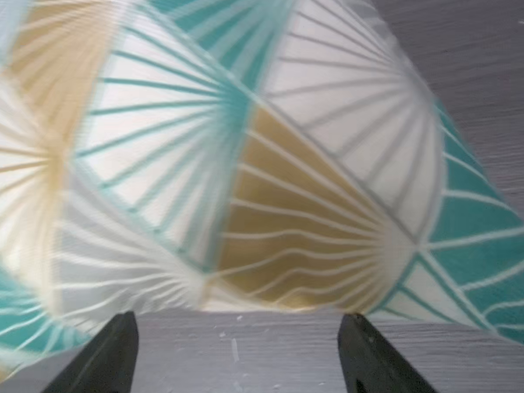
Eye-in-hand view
pointing at the patterned pillow near (202, 123): required horizontal and vertical move
Roughly 0.6 inches to the left and 2.1 inches up.
Tool tip moves 0.6 inches along its heading. Still short of the patterned pillow near (202, 123) afterwards? Return a boolean.
True
